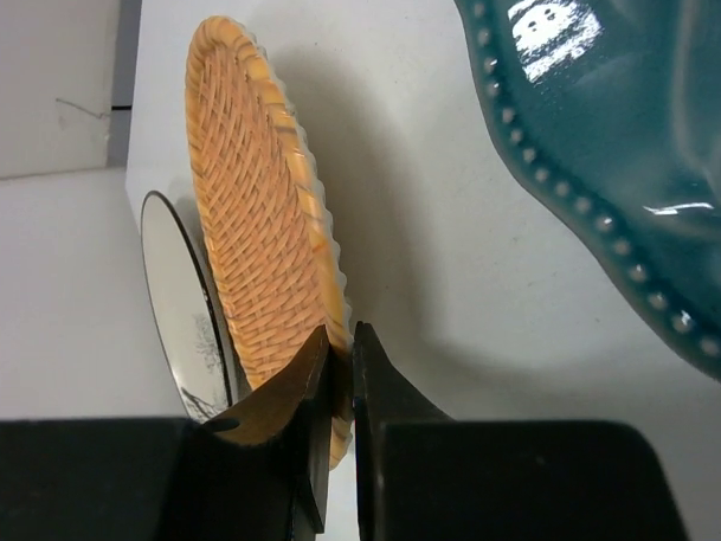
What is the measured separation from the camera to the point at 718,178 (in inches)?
2.79

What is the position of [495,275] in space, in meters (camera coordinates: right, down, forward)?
(0.035, 0.001, 0.122)

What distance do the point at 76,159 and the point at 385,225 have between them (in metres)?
0.545

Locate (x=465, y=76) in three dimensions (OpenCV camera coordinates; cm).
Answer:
(2.6, -4.8, 11.7)

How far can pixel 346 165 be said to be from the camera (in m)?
0.167

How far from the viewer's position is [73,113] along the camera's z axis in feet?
1.595

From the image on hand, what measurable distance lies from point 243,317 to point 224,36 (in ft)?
0.438

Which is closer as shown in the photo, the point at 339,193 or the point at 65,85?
the point at 339,193

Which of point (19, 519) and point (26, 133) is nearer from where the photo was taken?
point (19, 519)

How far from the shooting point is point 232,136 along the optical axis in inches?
8.07

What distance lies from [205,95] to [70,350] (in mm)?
432

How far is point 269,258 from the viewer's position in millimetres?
205

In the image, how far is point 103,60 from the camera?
1.433 feet

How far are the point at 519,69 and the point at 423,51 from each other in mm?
37

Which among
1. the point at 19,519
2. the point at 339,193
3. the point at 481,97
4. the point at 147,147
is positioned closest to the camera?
the point at 19,519

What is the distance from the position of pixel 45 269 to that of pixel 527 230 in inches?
22.73

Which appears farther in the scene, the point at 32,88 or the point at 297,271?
the point at 32,88

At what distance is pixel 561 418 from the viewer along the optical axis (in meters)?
0.113

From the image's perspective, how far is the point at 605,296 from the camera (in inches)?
3.86

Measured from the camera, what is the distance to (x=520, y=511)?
0.096ft

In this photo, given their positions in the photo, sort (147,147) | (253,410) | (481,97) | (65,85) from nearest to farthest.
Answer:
(253,410) → (481,97) → (147,147) → (65,85)

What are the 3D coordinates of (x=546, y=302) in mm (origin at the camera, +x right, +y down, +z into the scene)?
(44, 8, 110)

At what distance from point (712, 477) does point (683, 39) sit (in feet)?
0.259
